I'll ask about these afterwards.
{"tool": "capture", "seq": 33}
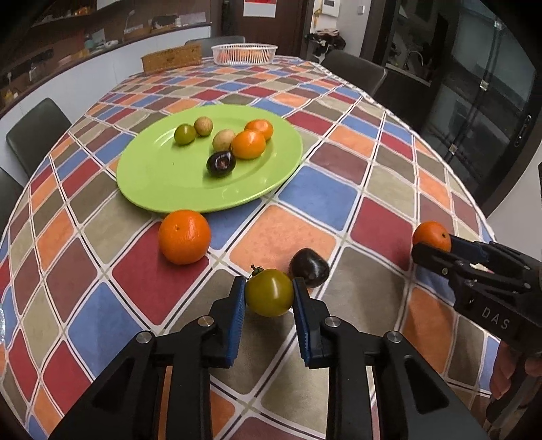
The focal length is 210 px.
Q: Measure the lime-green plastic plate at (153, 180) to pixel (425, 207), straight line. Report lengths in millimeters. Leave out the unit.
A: 332
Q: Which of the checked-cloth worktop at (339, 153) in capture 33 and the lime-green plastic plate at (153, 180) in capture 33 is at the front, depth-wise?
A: lime-green plastic plate
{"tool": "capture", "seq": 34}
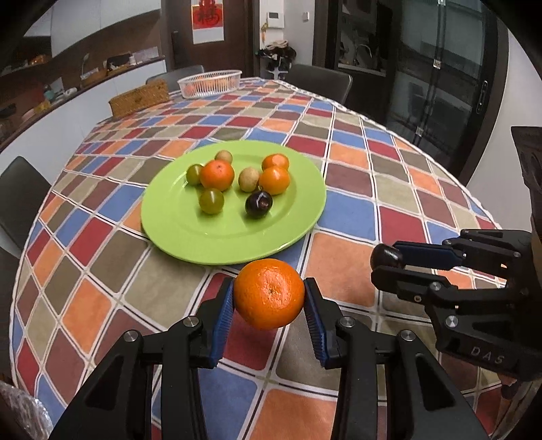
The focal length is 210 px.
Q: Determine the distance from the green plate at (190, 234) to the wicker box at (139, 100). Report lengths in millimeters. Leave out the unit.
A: 795
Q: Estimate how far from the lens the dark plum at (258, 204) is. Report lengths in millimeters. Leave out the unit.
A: 206
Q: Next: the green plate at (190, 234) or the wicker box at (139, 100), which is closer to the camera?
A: green plate
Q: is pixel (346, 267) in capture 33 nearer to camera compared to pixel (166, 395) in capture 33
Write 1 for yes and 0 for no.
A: 0
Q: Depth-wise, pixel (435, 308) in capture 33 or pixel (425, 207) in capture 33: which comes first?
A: pixel (435, 308) in capture 33
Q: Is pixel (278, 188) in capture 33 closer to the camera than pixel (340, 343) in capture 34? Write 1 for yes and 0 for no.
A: 0
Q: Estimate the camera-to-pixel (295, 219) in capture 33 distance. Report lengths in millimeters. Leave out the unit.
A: 186
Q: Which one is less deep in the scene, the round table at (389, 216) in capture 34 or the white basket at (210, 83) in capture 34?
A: round table
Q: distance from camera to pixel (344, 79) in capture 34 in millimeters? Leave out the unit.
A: 528
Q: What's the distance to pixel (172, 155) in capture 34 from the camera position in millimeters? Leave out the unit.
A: 328
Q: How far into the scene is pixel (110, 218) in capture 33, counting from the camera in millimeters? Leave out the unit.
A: 171
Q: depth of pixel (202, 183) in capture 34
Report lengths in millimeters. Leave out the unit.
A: 232
